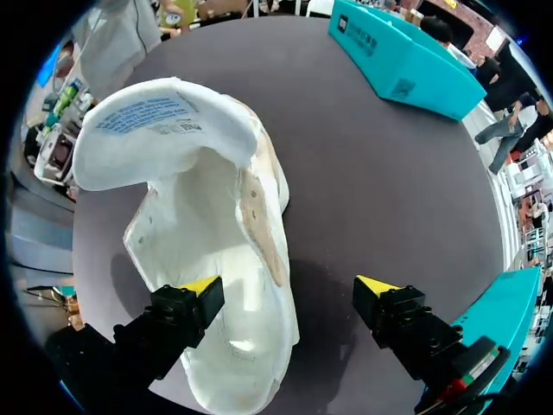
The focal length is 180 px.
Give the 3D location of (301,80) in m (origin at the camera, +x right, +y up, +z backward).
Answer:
(0.021, 0.227, -0.254)

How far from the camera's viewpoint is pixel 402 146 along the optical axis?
0.230m

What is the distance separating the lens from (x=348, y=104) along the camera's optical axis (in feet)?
0.801

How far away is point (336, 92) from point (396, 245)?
0.839 ft

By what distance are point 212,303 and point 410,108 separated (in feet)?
1.396

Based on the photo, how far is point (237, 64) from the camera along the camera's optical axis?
0.871 feet

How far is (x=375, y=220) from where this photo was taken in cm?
19.8

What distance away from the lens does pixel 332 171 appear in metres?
0.211

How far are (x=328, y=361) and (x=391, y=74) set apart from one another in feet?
1.393

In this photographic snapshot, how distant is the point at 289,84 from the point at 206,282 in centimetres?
30.3

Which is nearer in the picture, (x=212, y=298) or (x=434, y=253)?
(x=212, y=298)

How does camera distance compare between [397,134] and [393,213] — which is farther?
[397,134]

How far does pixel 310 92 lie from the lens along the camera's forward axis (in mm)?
246

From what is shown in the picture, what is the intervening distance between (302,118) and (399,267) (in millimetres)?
233

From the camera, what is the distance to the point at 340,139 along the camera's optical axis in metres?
0.223

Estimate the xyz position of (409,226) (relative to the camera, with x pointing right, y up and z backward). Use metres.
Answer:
(0.156, -0.017, -0.199)

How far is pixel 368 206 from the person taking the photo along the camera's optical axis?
20.2cm

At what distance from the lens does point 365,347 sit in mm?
159

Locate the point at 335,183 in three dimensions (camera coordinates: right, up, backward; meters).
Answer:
(0.055, 0.034, -0.207)

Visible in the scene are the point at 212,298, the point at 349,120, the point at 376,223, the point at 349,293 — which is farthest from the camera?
the point at 349,120

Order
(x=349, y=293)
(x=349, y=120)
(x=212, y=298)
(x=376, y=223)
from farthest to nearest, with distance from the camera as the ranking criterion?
(x=349, y=120)
(x=376, y=223)
(x=349, y=293)
(x=212, y=298)

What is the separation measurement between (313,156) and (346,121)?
0.086 m
